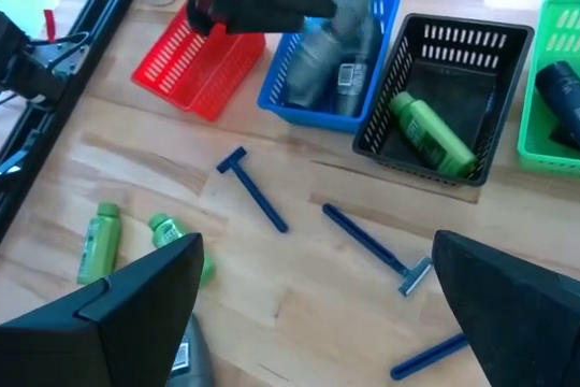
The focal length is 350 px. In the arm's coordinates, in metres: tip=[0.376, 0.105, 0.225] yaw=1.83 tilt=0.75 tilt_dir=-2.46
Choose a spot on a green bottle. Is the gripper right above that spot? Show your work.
Green bottle: pixel (431, 128)
Where the gripper would land: (396, 286)
Offset right in the image ≈ 0.044 m
Offset up in the image ≈ 0.134 m
Image right, in the arm's axes = (cos(yaw), sin(yaw)) = (cos(1.83), sin(1.83)) = (-0.256, 0.967)
Image up, in the arm's axes = (-sin(yaw), cos(yaw)) = (-0.967, -0.256)
Move = offset right × image right + offset up × image up = 0.044 × (-0.256, 0.967) + 0.134 × (-0.967, -0.256) = (-0.141, 0.008) m
New position = tip + move = (0.376, 0.105) + (-0.141, 0.008) = (0.235, 0.113) m
Length of the move = √((-0.141)² + 0.008²) = 0.141 m
Lined up (within 0.02 m)? 0.141 ≥ 0.02, so no
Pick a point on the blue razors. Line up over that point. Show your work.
Blue razors: pixel (252, 188)
Where the gripper would land: (396, 286)
Offset right in the image ≈ -0.141 m
Offset up in the image ≈ 0.105 m
Image right, in the arm's axes = (cos(yaw), sin(yaw)) = (cos(1.83), sin(1.83)) = (-0.256, 0.967)
Image up, in the arm's axes = (-sin(yaw), cos(yaw)) = (-0.967, -0.256)
Move = offset right × image right + offset up × image up = -0.141 × (-0.256, 0.967) + 0.105 × (-0.967, -0.256) = (-0.065, -0.163) m
New position = tip + move = (0.376, 0.105) + (-0.065, -0.163) = (0.311, -0.058) m
Length of the move = √((-0.065)² + (-0.163)²) = 0.175 m
Lined up before moving (within 0.02 m)? 0.175 ≥ 0.02, so no
